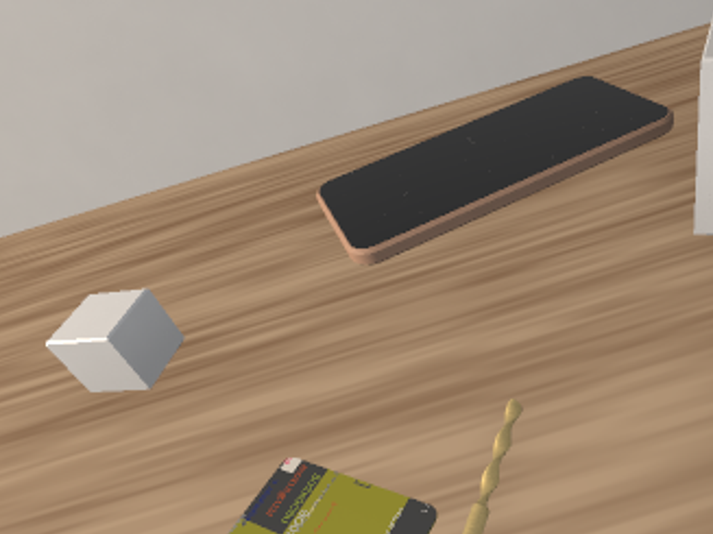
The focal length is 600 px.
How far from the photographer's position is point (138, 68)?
592 millimetres

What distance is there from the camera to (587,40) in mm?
579

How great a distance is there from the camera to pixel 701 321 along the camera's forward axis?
0.543 feet

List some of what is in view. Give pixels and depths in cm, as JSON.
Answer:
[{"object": "block", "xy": [116, 341], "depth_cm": 22.1}, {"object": "phone", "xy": [487, 166], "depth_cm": 26.8}]

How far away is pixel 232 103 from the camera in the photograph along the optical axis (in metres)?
0.610

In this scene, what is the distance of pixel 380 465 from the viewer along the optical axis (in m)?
0.166

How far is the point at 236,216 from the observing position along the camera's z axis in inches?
12.90
